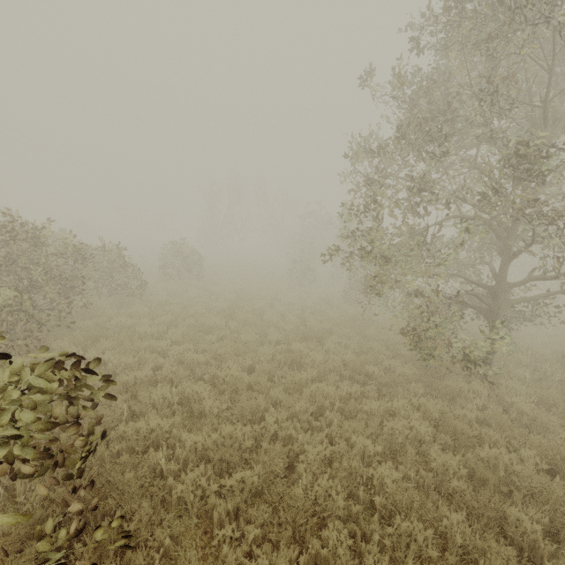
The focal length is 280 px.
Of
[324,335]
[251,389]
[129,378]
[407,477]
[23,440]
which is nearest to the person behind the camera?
[23,440]

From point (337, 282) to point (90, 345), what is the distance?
18253 millimetres

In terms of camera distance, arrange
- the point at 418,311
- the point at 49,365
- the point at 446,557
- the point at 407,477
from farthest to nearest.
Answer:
the point at 418,311, the point at 407,477, the point at 446,557, the point at 49,365

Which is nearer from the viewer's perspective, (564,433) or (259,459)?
(259,459)

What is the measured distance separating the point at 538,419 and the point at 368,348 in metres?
4.34

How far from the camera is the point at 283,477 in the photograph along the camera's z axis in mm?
4730

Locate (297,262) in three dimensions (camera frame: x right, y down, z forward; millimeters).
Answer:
(1104, -1505, 21406)

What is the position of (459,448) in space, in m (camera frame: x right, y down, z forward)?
(3.64, 3.42, 5.81)

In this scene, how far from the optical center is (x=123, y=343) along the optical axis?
8469 mm

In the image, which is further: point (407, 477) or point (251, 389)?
point (251, 389)

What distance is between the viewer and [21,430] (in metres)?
2.21

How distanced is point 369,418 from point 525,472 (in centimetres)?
262

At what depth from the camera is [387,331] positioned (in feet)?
38.4

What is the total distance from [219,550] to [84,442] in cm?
213

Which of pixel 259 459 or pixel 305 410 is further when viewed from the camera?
pixel 305 410

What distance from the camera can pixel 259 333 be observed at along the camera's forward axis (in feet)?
34.5

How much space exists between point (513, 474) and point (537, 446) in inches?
43.7

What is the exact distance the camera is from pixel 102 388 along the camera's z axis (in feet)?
9.82

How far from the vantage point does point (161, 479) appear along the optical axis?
4402 mm

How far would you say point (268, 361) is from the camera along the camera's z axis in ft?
27.7

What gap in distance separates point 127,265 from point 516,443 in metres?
13.8

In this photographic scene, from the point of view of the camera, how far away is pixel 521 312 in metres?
10.3
